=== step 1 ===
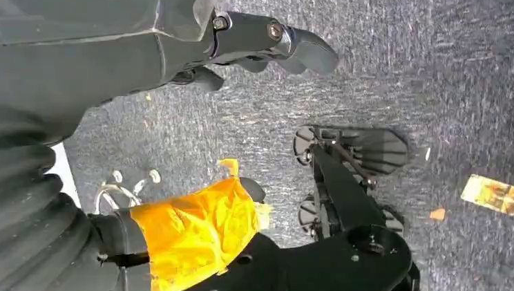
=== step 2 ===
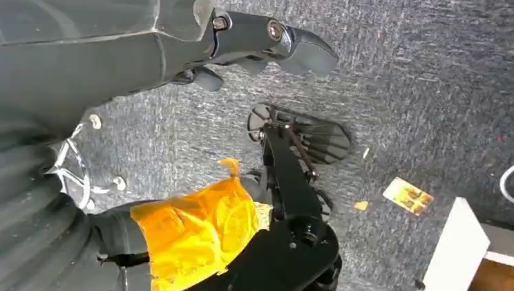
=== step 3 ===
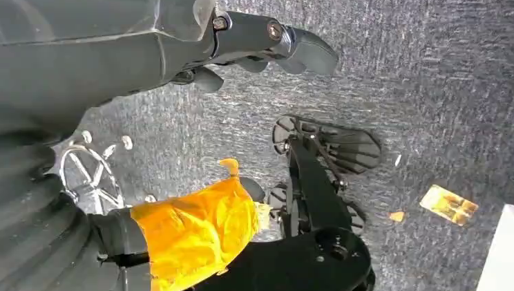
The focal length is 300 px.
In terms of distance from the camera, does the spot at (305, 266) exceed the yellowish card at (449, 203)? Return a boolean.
false
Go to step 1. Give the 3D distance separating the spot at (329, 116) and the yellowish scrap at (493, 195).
13 inches
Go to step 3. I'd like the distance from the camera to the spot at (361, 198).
26 inches
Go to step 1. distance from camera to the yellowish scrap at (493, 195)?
21 inches
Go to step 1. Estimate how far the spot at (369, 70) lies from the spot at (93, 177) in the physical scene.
43 inches
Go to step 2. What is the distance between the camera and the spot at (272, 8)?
24 inches
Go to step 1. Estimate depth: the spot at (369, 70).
23 inches
